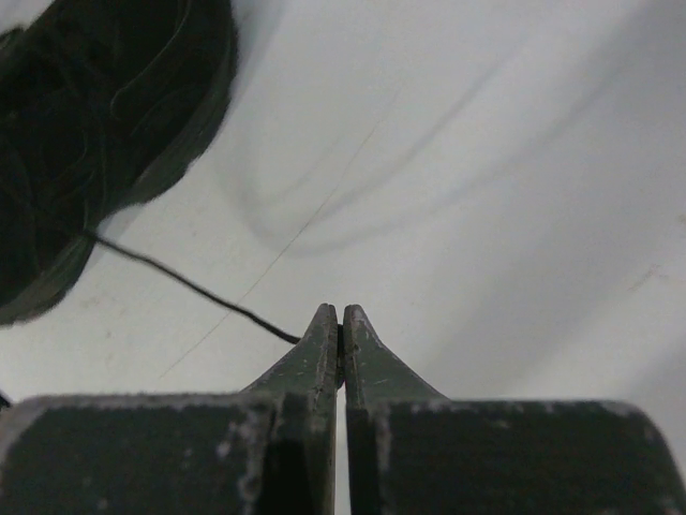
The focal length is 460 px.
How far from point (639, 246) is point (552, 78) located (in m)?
0.125

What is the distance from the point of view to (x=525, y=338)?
0.316 meters

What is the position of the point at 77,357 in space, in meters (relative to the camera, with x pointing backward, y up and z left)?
(-0.335, -0.073, 0.194)

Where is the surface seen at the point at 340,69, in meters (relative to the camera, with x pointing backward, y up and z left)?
(-0.299, 0.122, 0.002)

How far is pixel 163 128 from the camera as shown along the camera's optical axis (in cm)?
26.9

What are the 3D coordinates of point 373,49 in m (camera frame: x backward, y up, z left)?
(-0.297, 0.134, -0.020)

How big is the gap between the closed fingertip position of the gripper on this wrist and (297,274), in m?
0.172

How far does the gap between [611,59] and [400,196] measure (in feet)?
0.520

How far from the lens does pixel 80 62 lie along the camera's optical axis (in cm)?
23.1

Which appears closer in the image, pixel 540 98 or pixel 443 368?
pixel 540 98

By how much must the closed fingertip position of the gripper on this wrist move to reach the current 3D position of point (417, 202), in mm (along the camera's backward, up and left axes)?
(-159, 55, -50)

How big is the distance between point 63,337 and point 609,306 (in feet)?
1.264

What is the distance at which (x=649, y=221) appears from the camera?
30.2 centimetres

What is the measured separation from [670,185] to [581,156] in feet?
0.202

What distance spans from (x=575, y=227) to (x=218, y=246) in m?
0.241

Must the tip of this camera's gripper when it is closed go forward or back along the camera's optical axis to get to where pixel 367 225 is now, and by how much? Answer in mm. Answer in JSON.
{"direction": "forward", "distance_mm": 162}

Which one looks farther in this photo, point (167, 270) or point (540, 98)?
point (167, 270)

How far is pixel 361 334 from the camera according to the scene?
0.114 meters

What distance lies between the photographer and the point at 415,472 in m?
0.031

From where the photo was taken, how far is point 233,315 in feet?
1.064

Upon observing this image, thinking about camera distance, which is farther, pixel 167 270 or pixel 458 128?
pixel 167 270

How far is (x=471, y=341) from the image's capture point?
0.319 metres

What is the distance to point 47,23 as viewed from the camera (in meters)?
0.231

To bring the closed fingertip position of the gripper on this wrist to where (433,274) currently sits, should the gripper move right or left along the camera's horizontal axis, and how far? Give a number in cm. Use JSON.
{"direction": "right", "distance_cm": 6.2}

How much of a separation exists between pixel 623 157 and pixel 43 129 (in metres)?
0.339
